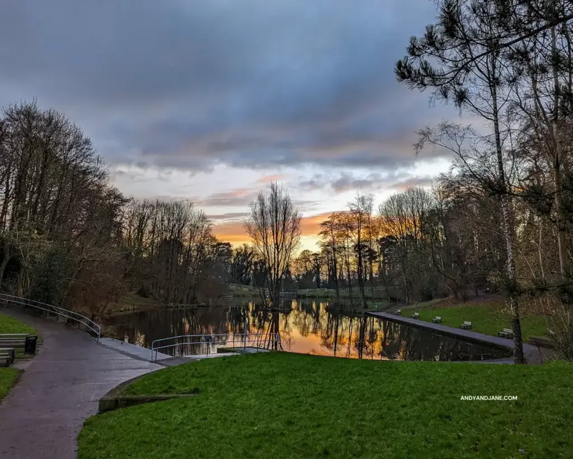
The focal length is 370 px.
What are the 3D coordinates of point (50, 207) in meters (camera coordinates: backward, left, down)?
(-23.88, 15.35, -1.42)

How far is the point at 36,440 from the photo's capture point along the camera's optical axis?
5.94 meters

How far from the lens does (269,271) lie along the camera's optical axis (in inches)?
1587

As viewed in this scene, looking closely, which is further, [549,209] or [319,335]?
[319,335]

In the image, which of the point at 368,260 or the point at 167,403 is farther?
the point at 368,260

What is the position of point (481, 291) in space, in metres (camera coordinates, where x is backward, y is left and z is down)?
(-36.47, -19.38, 6.12)

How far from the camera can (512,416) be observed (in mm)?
5410

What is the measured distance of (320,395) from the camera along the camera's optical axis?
7.43m

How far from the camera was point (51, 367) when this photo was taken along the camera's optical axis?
35.7 ft

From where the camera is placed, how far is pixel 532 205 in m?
3.74

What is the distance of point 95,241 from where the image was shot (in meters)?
26.8

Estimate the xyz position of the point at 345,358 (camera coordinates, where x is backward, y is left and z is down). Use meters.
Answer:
(-11.20, -1.80, 3.93)

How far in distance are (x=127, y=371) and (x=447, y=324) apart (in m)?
22.2

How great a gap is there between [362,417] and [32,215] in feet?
76.4

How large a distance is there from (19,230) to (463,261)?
110ft

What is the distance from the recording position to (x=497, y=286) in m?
4.28

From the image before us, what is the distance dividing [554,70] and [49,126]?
2671cm

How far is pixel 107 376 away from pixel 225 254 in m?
67.6

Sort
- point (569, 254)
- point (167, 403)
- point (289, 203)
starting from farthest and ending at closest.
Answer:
point (289, 203) → point (569, 254) → point (167, 403)

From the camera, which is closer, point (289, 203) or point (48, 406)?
point (48, 406)

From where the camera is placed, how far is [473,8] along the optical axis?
3859mm

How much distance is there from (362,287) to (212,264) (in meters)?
22.7

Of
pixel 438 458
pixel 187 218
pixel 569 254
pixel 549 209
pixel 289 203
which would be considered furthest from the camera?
pixel 187 218
